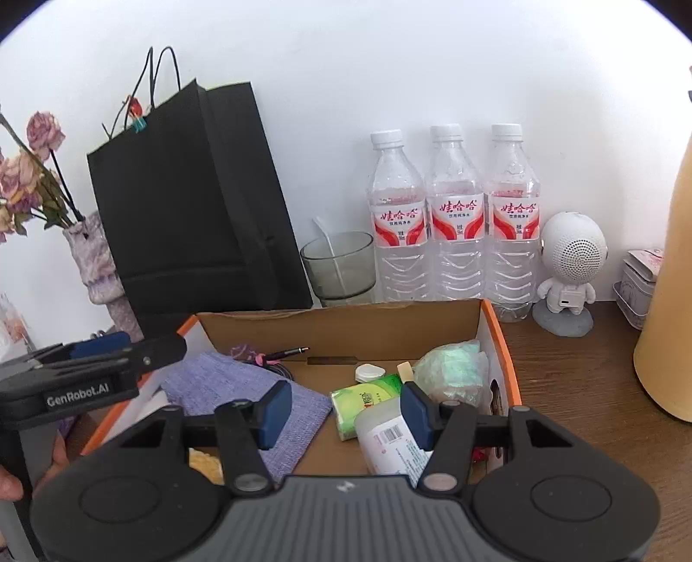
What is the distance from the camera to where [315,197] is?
0.382 metres

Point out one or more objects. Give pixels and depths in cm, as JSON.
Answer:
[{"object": "box", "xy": [337, 333], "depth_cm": 33.0}]

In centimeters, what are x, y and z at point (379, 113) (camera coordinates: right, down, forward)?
(3.5, -21.9, 30.7)

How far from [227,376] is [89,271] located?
0.342 meters

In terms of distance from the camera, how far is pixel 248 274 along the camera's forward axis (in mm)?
322

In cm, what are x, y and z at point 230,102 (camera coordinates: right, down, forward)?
(-12.3, -22.0, 27.0)

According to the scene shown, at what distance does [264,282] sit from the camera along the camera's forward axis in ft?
1.131

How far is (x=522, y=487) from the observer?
0.161ft

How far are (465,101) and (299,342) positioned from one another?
1.061ft

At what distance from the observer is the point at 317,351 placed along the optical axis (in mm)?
348

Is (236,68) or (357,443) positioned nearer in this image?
(357,443)

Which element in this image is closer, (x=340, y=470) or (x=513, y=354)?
(x=340, y=470)

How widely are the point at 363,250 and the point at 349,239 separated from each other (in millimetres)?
57

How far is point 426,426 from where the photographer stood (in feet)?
0.286

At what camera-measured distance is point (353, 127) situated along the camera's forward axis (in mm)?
323

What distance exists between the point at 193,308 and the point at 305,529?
38.8 centimetres

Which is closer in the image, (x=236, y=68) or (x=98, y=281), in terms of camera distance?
(x=236, y=68)

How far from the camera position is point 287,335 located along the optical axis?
343 millimetres
